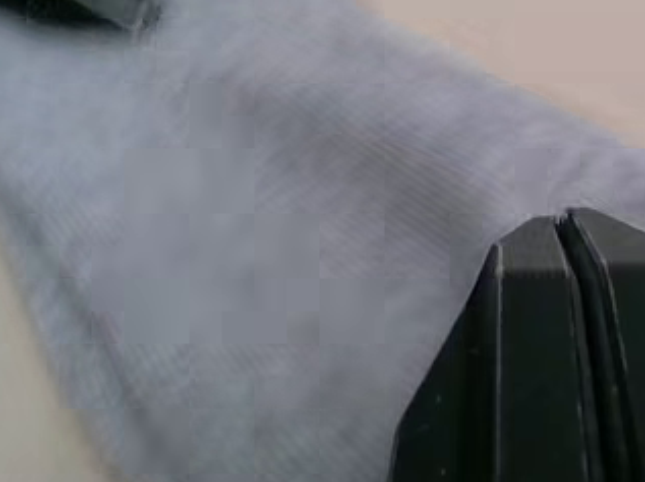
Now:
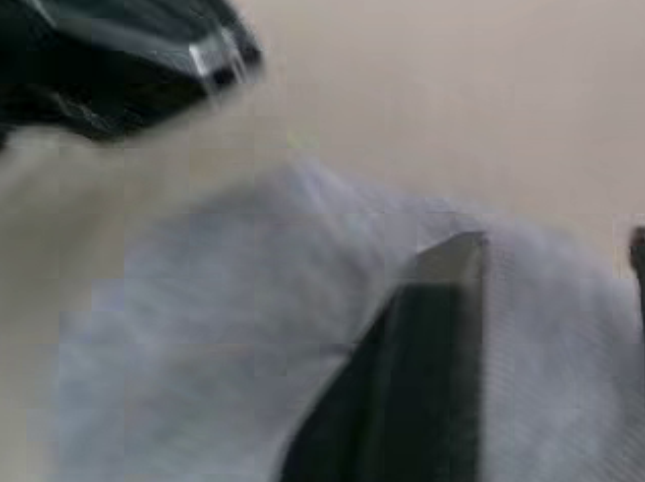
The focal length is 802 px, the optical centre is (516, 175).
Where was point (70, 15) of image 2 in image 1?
moved
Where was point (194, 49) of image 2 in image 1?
moved
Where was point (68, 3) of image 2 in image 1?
moved
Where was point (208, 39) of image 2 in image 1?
moved
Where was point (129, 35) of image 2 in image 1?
moved
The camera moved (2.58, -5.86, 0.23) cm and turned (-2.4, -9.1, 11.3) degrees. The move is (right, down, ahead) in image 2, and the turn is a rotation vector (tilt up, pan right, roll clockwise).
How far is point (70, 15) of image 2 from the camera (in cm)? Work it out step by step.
Same point in image 1: it moved, so can't triangulate
Depth by eye ≈ 10.3 cm
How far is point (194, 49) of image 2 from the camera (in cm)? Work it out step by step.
Same point in image 1: it moved, so can't triangulate
Depth by eye ≈ 10.1 cm
